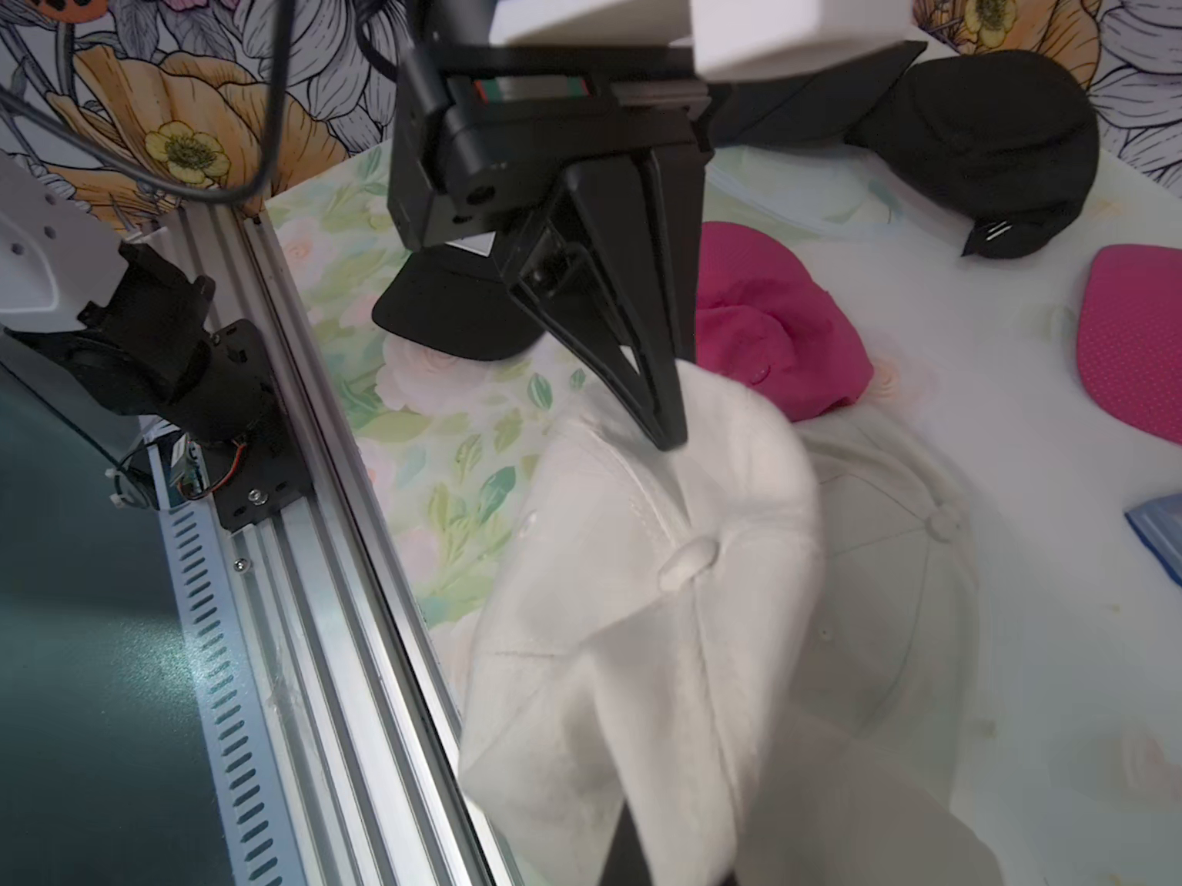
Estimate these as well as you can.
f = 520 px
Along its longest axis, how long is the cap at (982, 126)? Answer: 17.3 cm
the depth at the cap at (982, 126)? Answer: 40.1 cm
